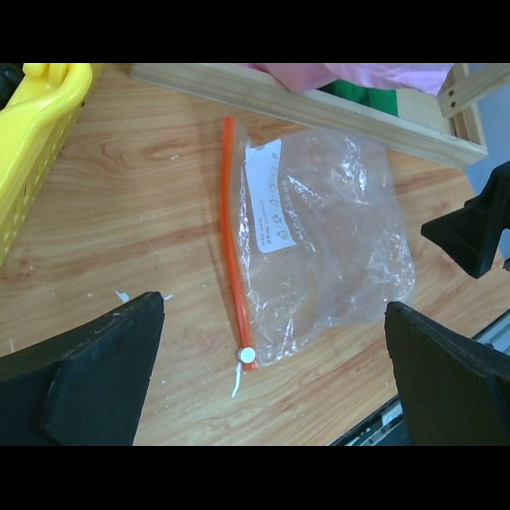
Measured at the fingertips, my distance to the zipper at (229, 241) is 10 in.
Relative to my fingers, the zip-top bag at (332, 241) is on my right.
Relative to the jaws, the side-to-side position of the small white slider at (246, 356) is 1 in to the left.
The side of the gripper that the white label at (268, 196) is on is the left.
